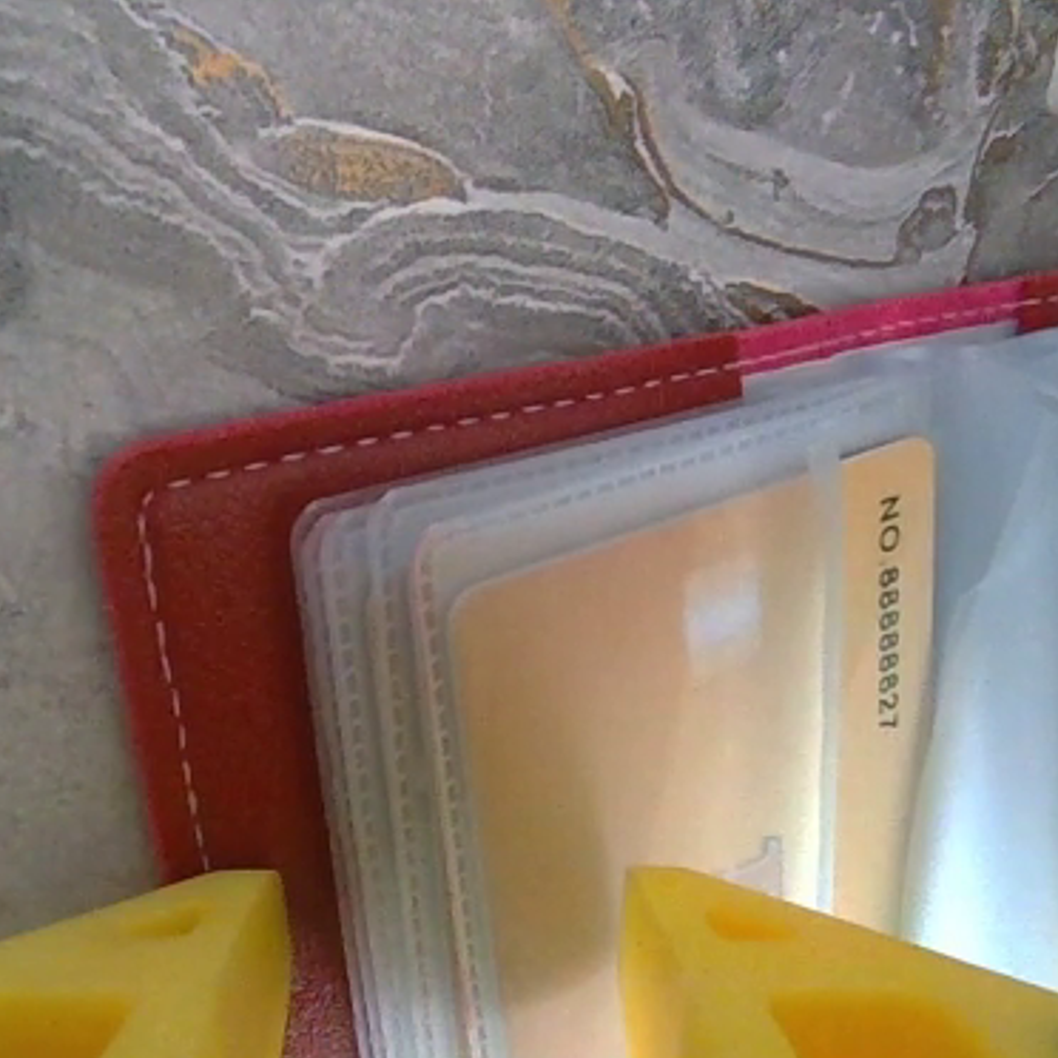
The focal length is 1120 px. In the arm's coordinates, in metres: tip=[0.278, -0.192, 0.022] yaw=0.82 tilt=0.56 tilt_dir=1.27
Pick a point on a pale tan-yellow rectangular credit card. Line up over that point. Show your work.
Pale tan-yellow rectangular credit card: at (649, 769)
Going straight down, the gripper lands at: (441, 921)
Gap right in the image: about 0.022 m
Gap up in the image: about 0.009 m
Image right, in the arm's axes = (cos(yaw), sin(yaw)) = (cos(0.82), sin(0.82)) = (0.682, 0.731)
Image up, in the arm's axes = (-sin(yaw), cos(yaw)) = (-0.731, 0.682)
Move = gap right * image right + gap up * image up = 0.022 * (0.682, 0.731) + 0.009 * (-0.731, 0.682) = (0.008, 0.022) m
New position = tip + move = (0.278, -0.192) + (0.008, 0.022) = (0.286, -0.170) m
Length of the move = sqrt(0.008^2 + 0.022^2) = 0.023 m
Lined up to begin with (within 0.02 m)? 0.023 >= 0.02, so no
